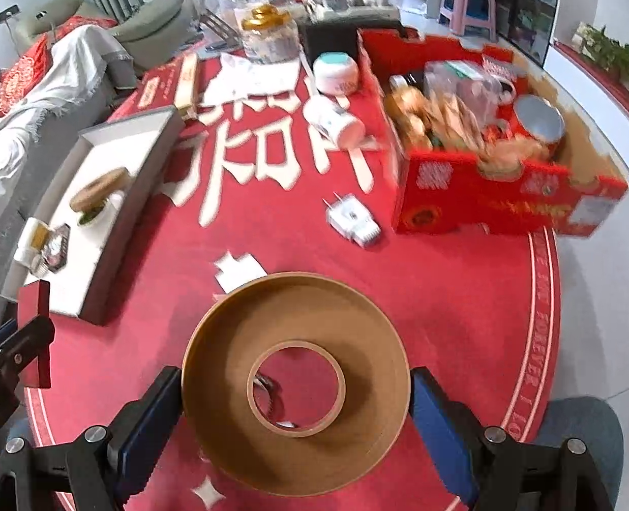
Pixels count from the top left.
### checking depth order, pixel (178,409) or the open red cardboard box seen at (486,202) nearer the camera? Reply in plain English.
Between pixel (178,409) and the open red cardboard box seen at (486,202), the one more in the foreground is pixel (178,409).

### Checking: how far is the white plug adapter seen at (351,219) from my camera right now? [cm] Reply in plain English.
The estimated depth of the white plug adapter seen at (351,219) from the camera is 26.6 cm.

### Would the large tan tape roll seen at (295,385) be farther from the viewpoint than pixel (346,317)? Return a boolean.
true

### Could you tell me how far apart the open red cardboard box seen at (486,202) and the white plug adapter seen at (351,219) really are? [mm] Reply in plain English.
From the open red cardboard box seen at (486,202) to the white plug adapter seen at (351,219) it is 117 mm.

